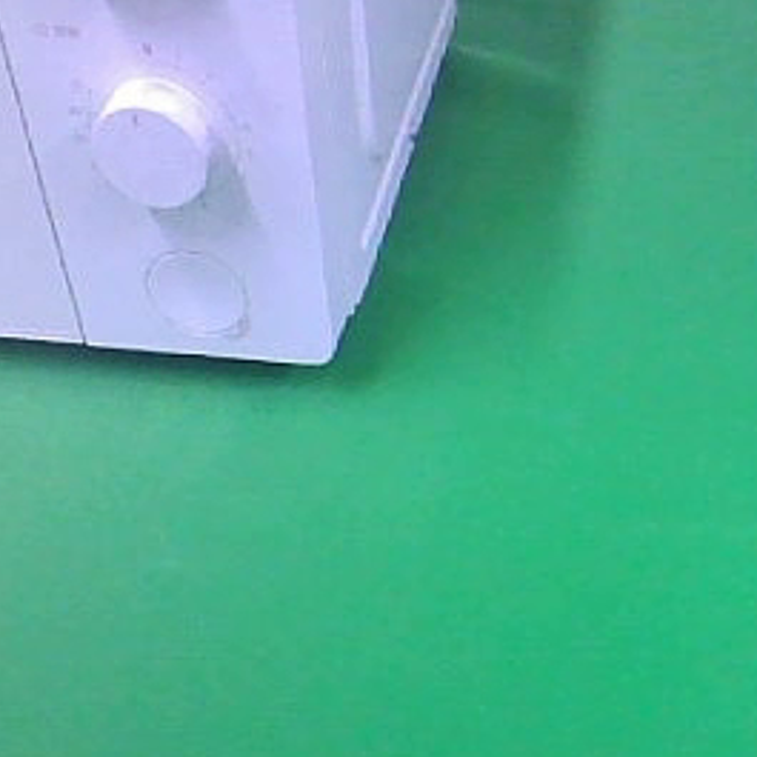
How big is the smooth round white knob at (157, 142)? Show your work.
Actual size ~ 3.8 cm
Edge pixels: (114, 186), (199, 101)
Size in pixels = sqrt((199 - 114)**2 + (186 - 101)**2) = 120 px
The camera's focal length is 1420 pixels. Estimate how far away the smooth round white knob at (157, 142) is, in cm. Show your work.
Distance = focal length * actual size / size in pixels = 1420 * 3.8 / 120 = 45.0 cm
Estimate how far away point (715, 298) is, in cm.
58.4
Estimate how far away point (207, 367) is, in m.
0.55
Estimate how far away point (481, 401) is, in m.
0.54
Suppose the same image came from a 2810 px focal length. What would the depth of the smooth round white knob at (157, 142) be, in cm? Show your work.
Distance = focal length * actual size / size in pixels = 2810 * 3.8 / 120 = 89.0 cm
